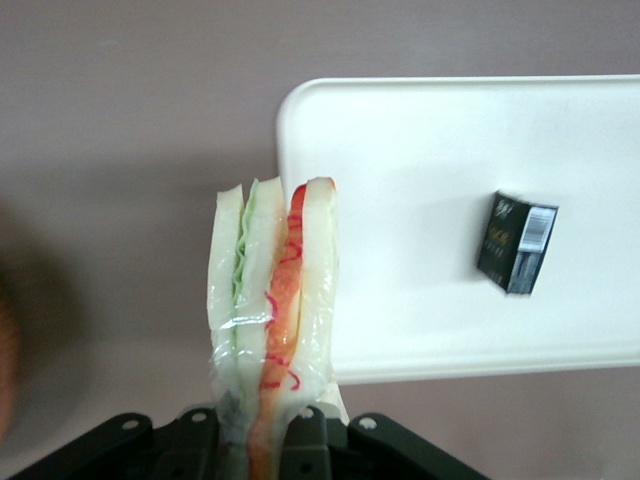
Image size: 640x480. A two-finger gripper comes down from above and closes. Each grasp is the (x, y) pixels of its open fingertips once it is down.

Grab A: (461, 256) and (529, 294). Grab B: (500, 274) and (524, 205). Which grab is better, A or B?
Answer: A

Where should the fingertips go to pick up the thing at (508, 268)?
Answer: [[495, 288], [529, 189]]

